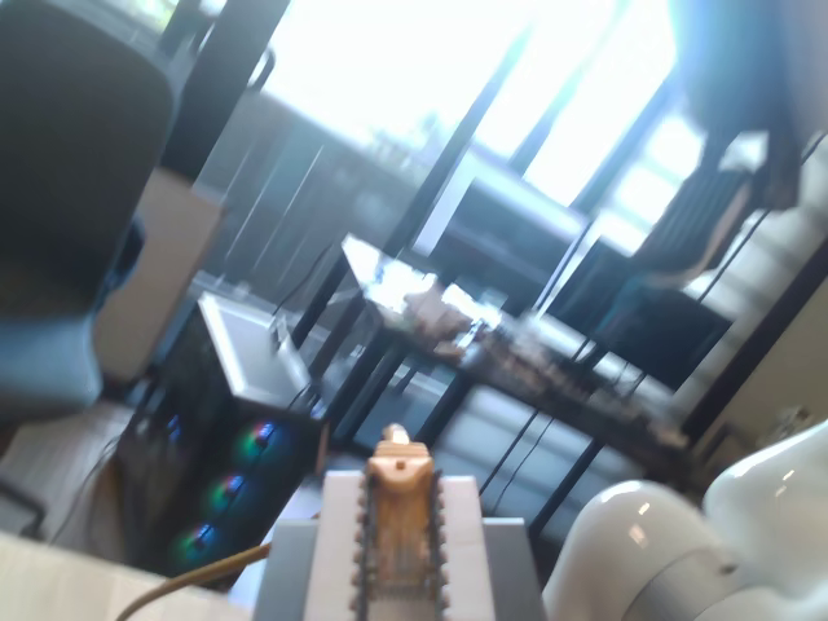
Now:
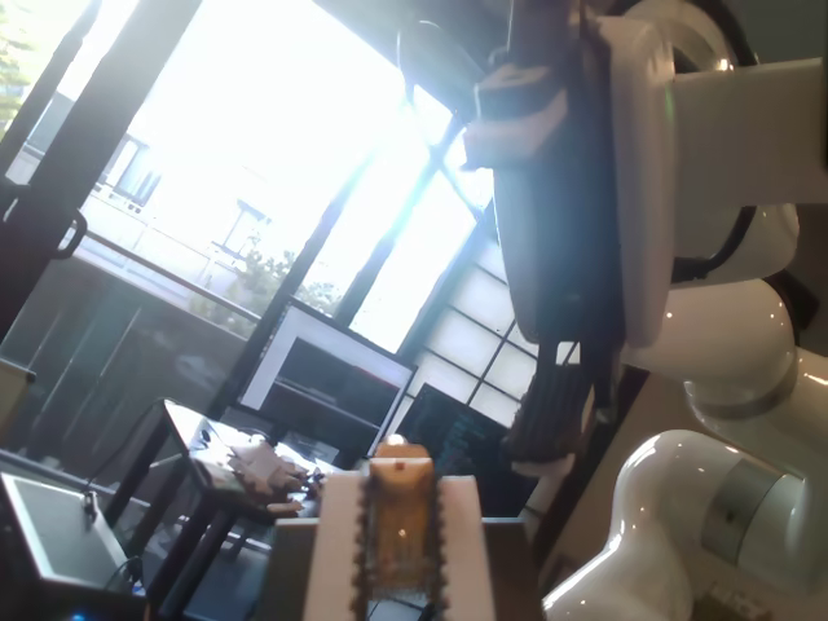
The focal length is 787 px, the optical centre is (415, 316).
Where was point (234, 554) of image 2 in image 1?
[400, 391]
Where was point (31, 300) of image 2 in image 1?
[225, 135]
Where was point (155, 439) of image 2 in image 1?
[334, 275]
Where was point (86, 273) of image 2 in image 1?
[274, 109]
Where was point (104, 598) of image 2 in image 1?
[286, 417]
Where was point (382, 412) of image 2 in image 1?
[553, 261]
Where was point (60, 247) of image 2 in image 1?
[250, 81]
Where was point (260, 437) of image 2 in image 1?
[434, 277]
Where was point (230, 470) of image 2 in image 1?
[400, 313]
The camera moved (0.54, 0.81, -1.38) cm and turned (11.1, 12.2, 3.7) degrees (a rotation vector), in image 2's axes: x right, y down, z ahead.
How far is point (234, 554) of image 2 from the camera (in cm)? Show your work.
In image 1: (400, 391)
Lens distortion: small
Without the rotation = (400, 391) rotated by (-11.1, -12.2, -3.7) degrees = (235, 561)
Disparity in y = 561 - 554 = 7 px, too small to triangulate
Estimated depth ~ 252.6 cm
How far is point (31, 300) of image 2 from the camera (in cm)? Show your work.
In image 1: (225, 135)
Lens distortion: small
Without the rotation = (225, 135) rotated by (-11.1, -12.2, -3.7) degrees = (35, 302)
Disparity in x = 35 - 31 = 4 px, too small to triangulate
Estimated depth ~ 254.3 cm
